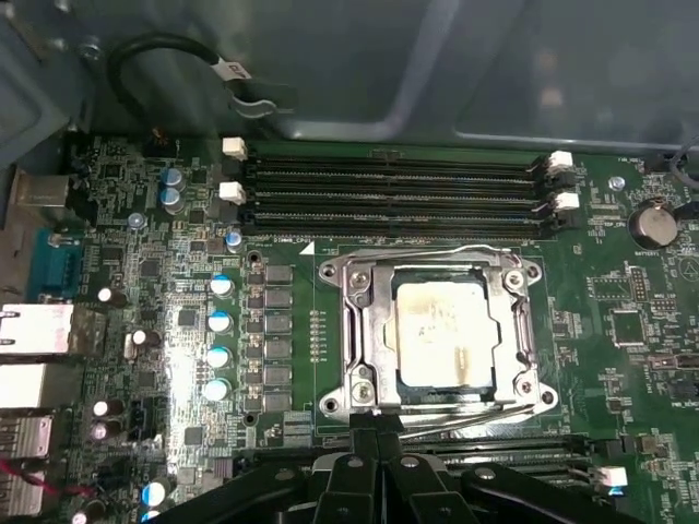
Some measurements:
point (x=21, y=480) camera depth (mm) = 145
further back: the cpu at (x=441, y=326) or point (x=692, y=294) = point (x=692, y=294)
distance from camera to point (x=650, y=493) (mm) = 185
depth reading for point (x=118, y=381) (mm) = 171
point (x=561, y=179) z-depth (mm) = 195
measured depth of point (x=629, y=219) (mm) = 215
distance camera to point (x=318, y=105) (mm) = 188
